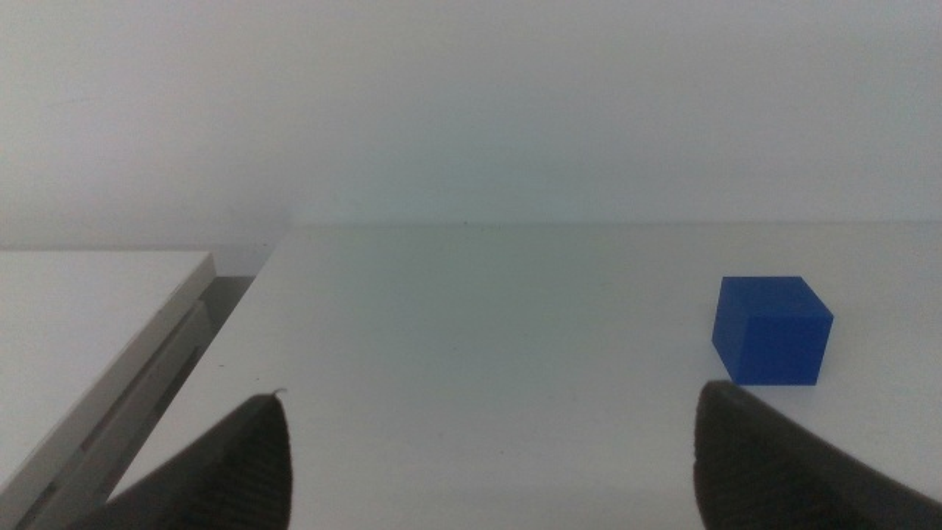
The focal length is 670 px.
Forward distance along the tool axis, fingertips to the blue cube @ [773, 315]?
roughly 10.0 in

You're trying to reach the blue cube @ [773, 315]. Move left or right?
right

